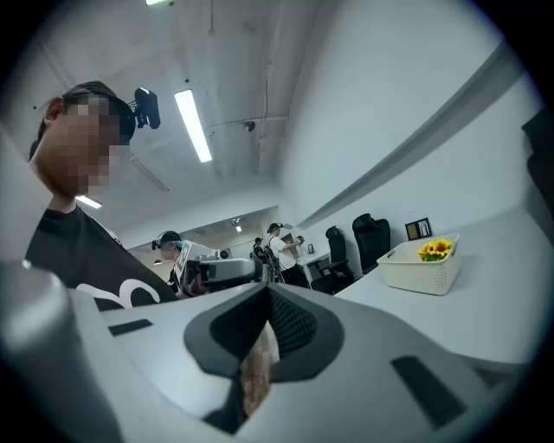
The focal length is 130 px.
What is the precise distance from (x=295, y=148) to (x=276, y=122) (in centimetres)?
57.5

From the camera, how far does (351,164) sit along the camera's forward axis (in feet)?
3.744

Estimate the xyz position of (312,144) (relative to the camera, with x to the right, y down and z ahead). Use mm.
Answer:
(549, -1050, 1590)

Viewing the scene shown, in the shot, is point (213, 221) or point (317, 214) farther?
point (213, 221)

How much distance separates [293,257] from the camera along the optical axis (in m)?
2.252

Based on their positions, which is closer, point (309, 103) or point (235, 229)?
point (309, 103)

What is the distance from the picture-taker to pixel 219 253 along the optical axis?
0.248 meters

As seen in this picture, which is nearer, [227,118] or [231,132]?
[227,118]

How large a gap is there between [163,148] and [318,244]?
3525mm

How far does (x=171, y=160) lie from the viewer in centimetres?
210.8

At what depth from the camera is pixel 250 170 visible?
334.6 cm

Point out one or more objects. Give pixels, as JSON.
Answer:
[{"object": "basket", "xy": [421, 268]}, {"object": "flowers", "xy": [436, 250]}]

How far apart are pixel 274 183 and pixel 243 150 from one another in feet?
3.857

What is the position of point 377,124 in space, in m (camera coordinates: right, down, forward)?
(0.836, -0.778, 0.723)

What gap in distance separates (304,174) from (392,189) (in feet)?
4.464

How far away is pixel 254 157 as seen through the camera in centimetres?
289.7

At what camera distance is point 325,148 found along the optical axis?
141.3 centimetres

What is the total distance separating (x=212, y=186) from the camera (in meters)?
3.074
